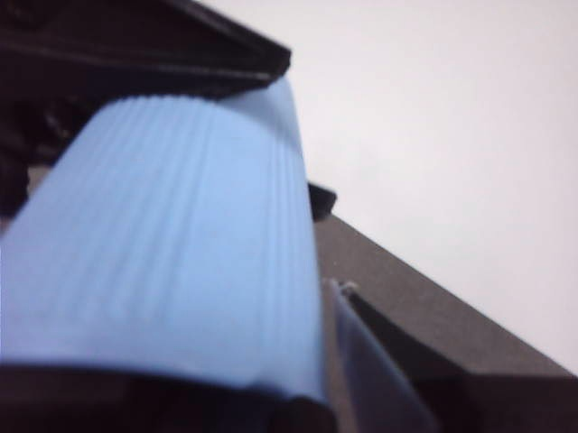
How would you describe where the blue ribbed cup near (181,244) is, relative to the fingers, on all three gripper axes (mm)? Left: 19 mm, then up: 43 mm, then back: 54 mm
